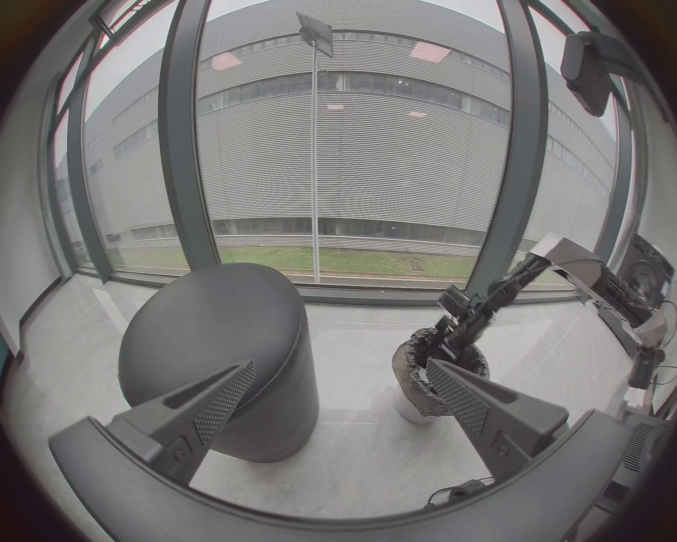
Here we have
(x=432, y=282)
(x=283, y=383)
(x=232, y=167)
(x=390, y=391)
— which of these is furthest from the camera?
(x=432, y=282)

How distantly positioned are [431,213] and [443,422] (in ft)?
2.659

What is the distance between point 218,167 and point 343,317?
0.905 m

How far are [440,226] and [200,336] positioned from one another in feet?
3.014

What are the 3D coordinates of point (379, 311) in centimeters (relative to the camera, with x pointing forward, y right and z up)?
(87.5, 20.2, -19.5)

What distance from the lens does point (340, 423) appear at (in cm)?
45.4

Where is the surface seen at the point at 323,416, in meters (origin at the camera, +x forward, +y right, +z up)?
(0.472, -0.047, -0.444)

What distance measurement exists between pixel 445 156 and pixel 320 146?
0.510 m

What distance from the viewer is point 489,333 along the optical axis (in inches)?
28.76

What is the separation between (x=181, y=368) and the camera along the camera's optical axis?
0.152 meters

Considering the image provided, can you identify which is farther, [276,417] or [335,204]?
[335,204]

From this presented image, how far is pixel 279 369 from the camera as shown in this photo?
0.181 m

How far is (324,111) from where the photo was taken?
55.2 centimetres

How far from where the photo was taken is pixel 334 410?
489 millimetres

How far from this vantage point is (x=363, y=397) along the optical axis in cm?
52.8

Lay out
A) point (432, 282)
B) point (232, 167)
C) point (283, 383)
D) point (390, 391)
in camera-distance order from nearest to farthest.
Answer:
1. point (283, 383)
2. point (390, 391)
3. point (232, 167)
4. point (432, 282)

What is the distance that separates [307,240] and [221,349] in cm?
69.6

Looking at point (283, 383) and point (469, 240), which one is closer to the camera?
point (283, 383)

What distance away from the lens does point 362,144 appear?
615 mm

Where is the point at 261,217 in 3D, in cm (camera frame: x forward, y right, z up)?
(78.6, -35.4, 24.9)

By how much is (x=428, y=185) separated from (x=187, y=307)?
2.848 feet

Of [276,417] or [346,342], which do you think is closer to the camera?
[276,417]

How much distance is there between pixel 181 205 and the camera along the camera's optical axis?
603 millimetres
